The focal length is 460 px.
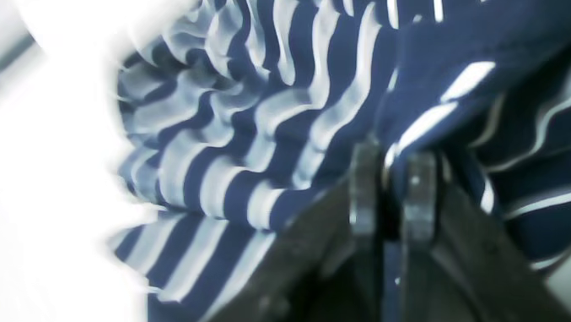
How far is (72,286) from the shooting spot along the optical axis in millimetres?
334

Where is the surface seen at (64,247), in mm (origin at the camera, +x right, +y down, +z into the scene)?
(-147, 61, 354)

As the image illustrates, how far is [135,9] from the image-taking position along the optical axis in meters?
0.43

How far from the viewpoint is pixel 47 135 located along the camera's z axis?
0.41 m

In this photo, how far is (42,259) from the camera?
0.36 meters

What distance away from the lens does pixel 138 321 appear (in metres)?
0.29

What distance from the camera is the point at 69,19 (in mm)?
468

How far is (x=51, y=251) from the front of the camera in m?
0.36

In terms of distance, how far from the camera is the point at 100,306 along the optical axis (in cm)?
31.4

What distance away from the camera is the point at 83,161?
380mm
